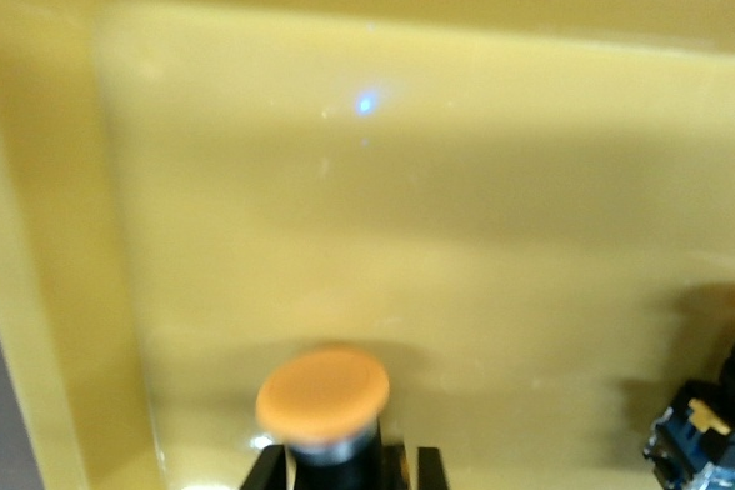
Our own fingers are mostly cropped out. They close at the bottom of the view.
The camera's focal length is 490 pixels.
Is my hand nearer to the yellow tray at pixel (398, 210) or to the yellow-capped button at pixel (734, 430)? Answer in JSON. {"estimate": "yellow tray"}
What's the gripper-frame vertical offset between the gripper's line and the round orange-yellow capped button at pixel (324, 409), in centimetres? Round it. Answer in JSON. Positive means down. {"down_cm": -3}
